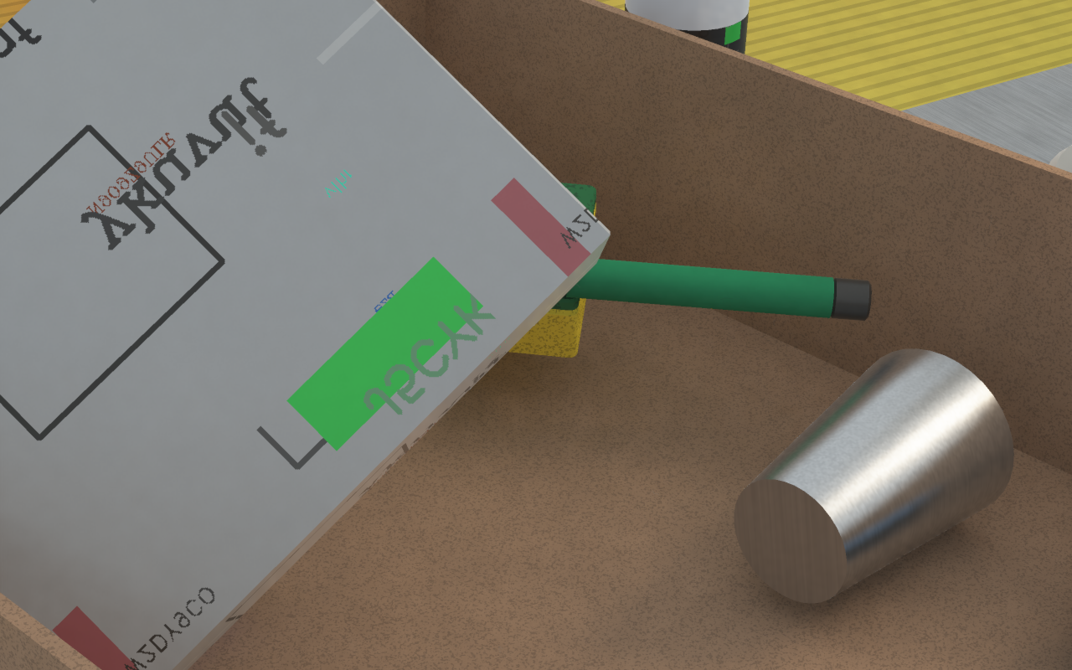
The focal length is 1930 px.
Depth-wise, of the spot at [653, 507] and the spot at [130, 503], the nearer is the spot at [130, 503].
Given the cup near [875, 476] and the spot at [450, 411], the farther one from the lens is the spot at [450, 411].
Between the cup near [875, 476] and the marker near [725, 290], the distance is 4.2 in.
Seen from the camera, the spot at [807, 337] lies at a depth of 31.3 in.
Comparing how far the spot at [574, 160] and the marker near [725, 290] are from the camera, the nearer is the marker near [725, 290].
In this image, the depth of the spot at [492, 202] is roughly 22.4 in.
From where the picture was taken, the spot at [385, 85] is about 22.5 in away.
